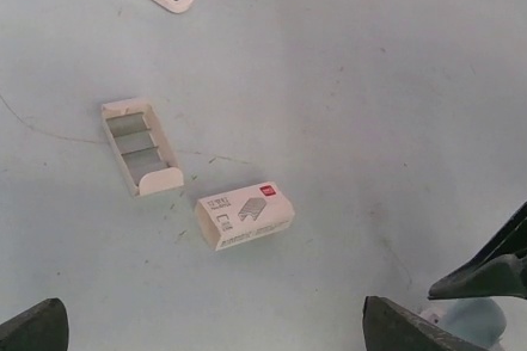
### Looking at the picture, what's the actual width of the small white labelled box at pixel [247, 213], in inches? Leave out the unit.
1.3

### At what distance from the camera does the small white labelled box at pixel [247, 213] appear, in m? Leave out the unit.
0.307

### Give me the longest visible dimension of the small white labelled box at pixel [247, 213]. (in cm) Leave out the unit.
5.7

